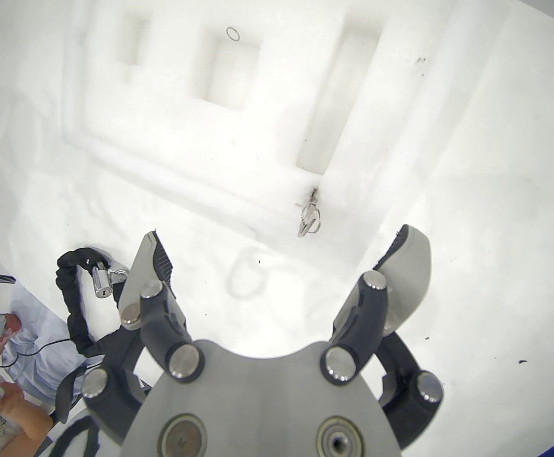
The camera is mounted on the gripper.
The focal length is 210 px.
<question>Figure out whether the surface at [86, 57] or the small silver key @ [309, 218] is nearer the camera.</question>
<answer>small silver key @ [309, 218]</answer>
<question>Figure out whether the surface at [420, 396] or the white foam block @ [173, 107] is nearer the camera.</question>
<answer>surface at [420, 396]</answer>
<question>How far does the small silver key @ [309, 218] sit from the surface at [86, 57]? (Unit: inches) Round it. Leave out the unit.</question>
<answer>10</answer>
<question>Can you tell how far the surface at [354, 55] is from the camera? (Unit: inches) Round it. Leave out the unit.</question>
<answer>5</answer>
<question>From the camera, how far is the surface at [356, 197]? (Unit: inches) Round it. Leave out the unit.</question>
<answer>6</answer>
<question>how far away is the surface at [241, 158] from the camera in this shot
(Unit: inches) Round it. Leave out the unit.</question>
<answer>6</answer>
